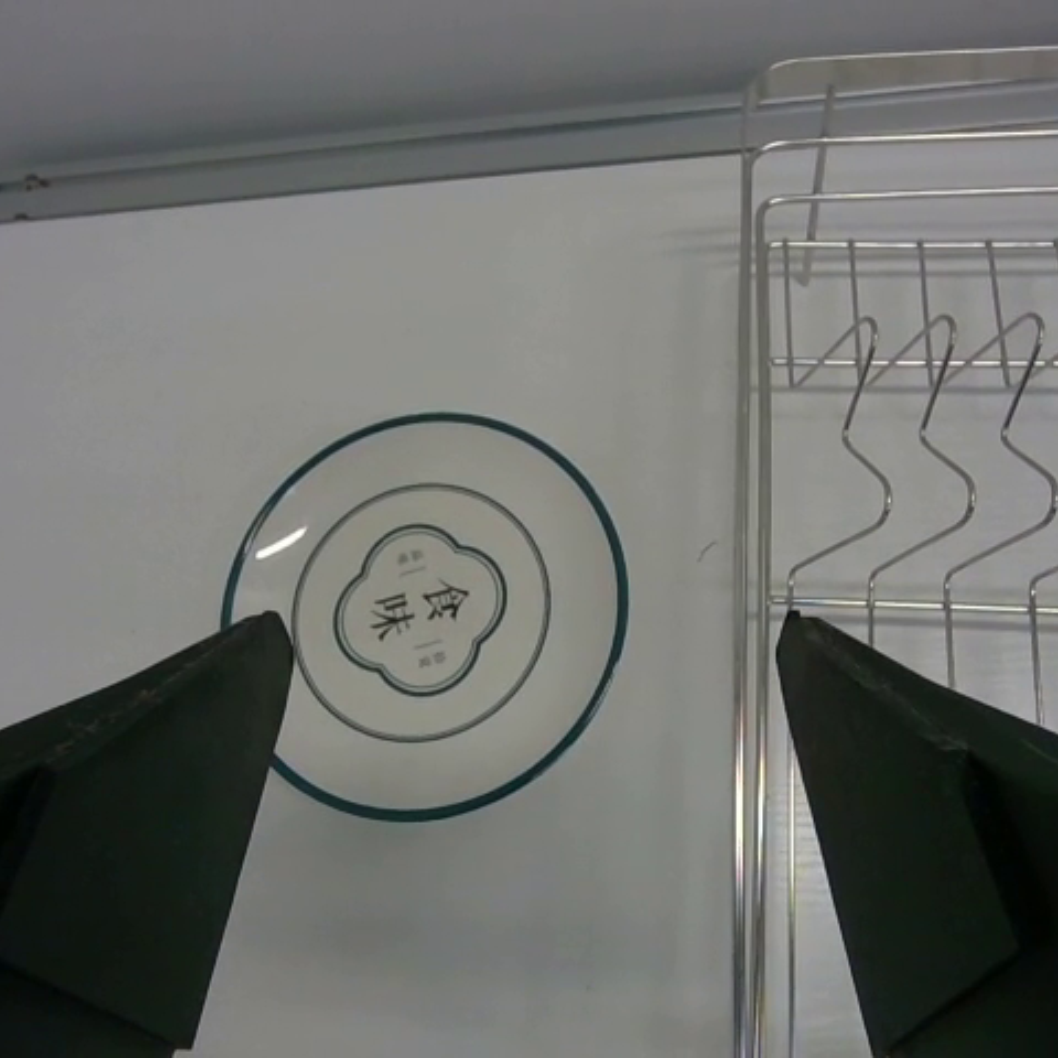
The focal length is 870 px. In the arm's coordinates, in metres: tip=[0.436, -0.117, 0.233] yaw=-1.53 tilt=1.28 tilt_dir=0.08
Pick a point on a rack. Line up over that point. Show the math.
Rack: at (1003, 452)
Spot straight below the gripper: (610, 789)
Gap right in the image ≈ 0.178 m
Gap up in the image ≈ 0.138 m
Image right, in the arm's axes = (cos(yaw), sin(yaw)) = (cos(-1.53), sin(-1.53)) = (0.041, -0.999)
Image up, in the arm's axes = (-sin(yaw), cos(yaw)) = (0.999, 0.041)
Move = gap right × image right + gap up × image up = 0.178 × (0.041, -0.999) + 0.138 × (0.999, 0.041) = (0.145, -0.172) m
Goal = tip + move = (0.436, -0.117) + (0.145, -0.172) = (0.581, -0.289) m
Distance to move = √(0.145² + (-0.172)²) = 0.225 m
Lined up to begin with (within 0.02 m)? 0.225 ≥ 0.02, so no
